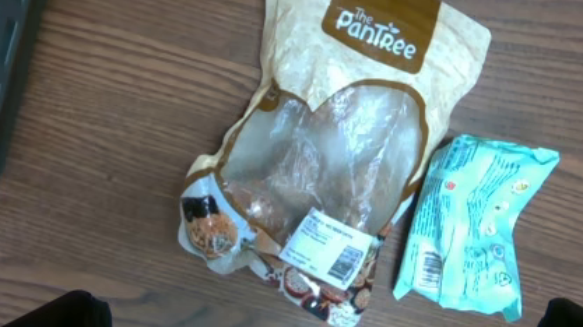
To reach the horizontal middle of the picture, the teal packet must slide left.
Horizontal move in the image needed to bring the beige snack pouch to the teal packet: right.
